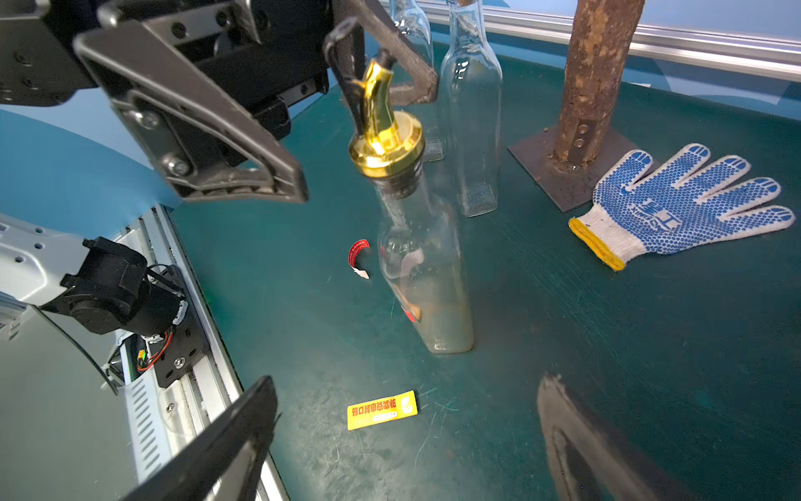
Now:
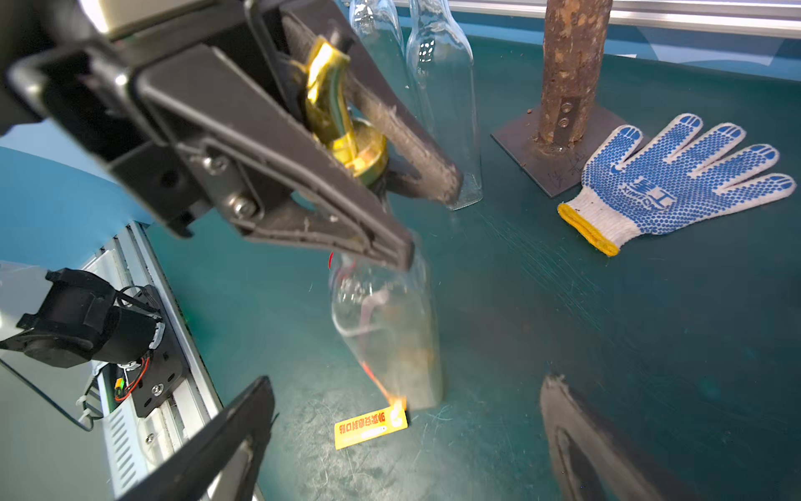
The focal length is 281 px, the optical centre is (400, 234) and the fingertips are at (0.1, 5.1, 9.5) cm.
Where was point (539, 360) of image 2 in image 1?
[543, 361]
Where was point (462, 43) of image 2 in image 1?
[494, 64]
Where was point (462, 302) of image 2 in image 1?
[474, 303]
